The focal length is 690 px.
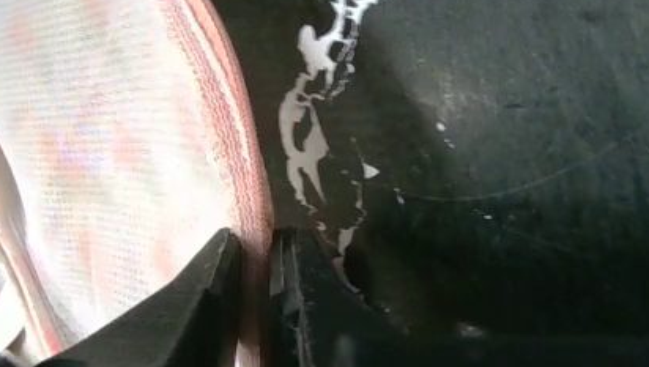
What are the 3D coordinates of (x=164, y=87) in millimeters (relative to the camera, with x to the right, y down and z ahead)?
(-46, -28, 193)

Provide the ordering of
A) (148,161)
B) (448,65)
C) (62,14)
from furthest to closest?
(62,14), (148,161), (448,65)

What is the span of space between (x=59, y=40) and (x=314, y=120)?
12.4cm

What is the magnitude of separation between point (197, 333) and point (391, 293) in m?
0.07

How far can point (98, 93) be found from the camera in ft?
0.73

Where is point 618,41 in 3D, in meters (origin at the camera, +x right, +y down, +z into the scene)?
(0.044, -0.021, 0.103)

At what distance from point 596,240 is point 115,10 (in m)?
0.15

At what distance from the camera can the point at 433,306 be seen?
14.1 cm

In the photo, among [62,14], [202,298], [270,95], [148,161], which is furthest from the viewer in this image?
[62,14]

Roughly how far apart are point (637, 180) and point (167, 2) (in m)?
0.12

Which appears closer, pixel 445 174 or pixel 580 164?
pixel 580 164

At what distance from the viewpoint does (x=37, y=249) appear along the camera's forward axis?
0.28 meters

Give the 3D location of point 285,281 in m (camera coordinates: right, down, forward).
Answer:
(-0.007, 0.017, 0.118)

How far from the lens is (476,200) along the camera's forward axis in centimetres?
12.9

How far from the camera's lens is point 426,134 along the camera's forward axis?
0.441ft

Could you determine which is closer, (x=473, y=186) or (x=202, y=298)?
(x=202, y=298)

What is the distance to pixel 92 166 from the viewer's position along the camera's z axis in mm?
234

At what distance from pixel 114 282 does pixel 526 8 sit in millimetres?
178

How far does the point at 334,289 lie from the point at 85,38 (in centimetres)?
15.5

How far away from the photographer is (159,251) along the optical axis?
21.3 cm

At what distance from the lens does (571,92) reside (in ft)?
0.36

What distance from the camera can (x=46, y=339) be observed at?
0.28 meters

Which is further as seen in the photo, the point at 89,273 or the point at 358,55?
the point at 89,273
